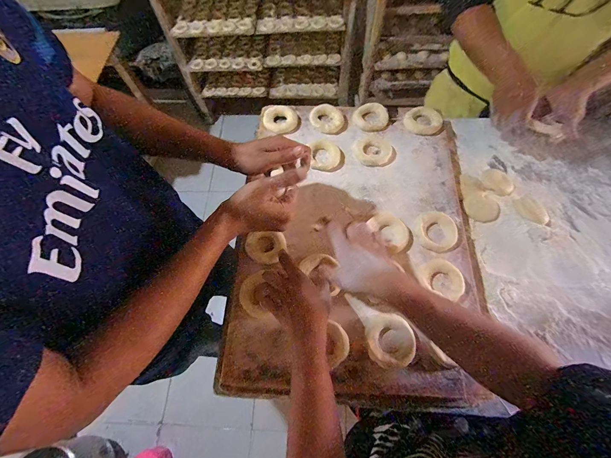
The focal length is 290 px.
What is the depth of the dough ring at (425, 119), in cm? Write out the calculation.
Opposite edges: (402, 121), (443, 121)
Actual size ≈ 9.4 cm
Size in pixels = 443 - 402 = 41 px
Distance = focal length × actual size / size in pixels = 290 × 9.4 / 41 = 66.5 cm
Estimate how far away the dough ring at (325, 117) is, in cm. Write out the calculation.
Opposite edges: (309, 119), (345, 119)
Actual size ≈ 8.5 cm
Size in pixels = 345 - 309 = 36 px
Distance = focal length × actual size / size in pixels = 290 × 8.5 / 36 = 68.5 cm
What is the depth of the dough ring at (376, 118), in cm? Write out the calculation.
Opposite edges: (351, 117), (389, 117)
Actual size ≈ 8.8 cm
Size in pixels = 389 - 351 = 38 px
Distance = focal length × actual size / size in pixels = 290 × 8.8 / 38 = 67.2 cm
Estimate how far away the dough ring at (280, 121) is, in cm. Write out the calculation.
Opposite edges: (260, 120), (300, 120)
Actual size ≈ 9.3 cm
Size in pixels = 300 - 260 = 40 px
Distance = focal length × actual size / size in pixels = 290 × 9.3 / 40 = 67.4 cm
